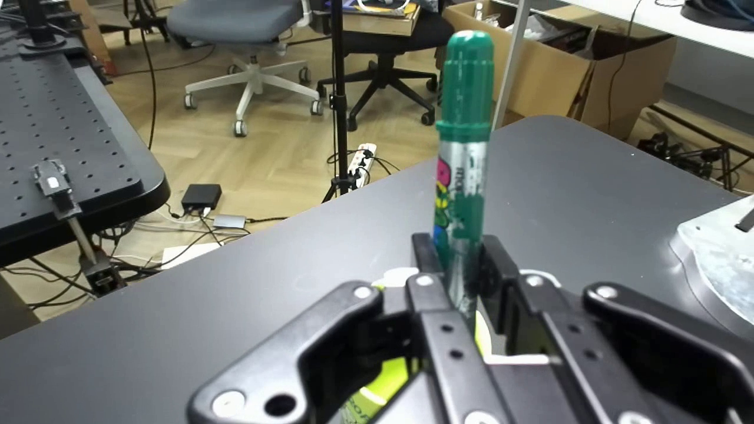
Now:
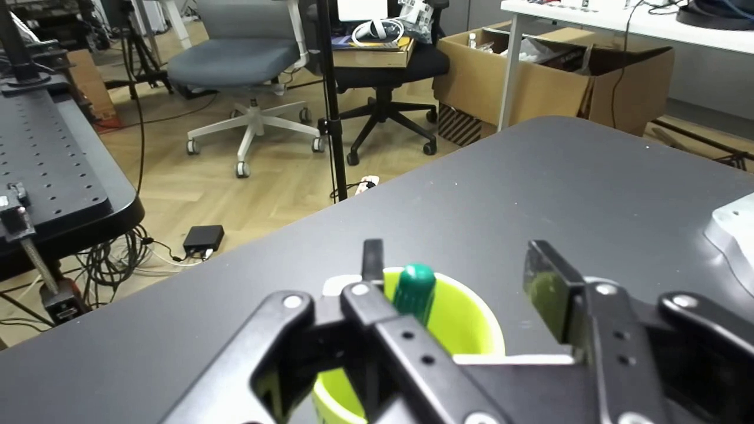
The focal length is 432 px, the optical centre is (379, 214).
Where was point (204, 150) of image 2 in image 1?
[202, 105]
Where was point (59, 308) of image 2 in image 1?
[97, 276]
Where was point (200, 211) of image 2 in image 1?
[198, 168]
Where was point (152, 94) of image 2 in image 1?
[147, 40]
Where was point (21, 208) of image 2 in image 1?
[70, 190]
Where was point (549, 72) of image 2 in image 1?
[552, 53]
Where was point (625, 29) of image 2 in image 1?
[630, 19]
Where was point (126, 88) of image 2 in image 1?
[120, 33]
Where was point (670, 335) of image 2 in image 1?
on the gripper
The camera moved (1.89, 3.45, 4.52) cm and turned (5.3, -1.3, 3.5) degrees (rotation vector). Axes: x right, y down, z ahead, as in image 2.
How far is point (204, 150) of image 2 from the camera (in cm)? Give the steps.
Same point in image 1: (202, 105)
Lens distortion: small
With the camera's turn undone = (202, 105) rotated by (-5.3, 1.3, -3.5) degrees = (211, 158)
Disparity in y = 158 - 150 = 8 px, too small to triangulate
Depth by eye ≈ 223.4 cm
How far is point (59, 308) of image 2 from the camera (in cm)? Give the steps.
Same point in image 1: (97, 276)
Lens distortion: small
With the camera's turn undone = (97, 276) rotated by (-5.3, 1.3, -3.5) degrees = (111, 333)
Disparity in x = 111 - 59 = 52 px
Pixels from centre = 111 - 379 = -268 px
Depth = (focal length · move right - pixels from centre · move ahead) / disparity = (432 · 1.89 - (-268) · 4.52) / 52 = (816.48 - (-1211.36)) / 52 = 2027.84 / 52 = 39.0 cm
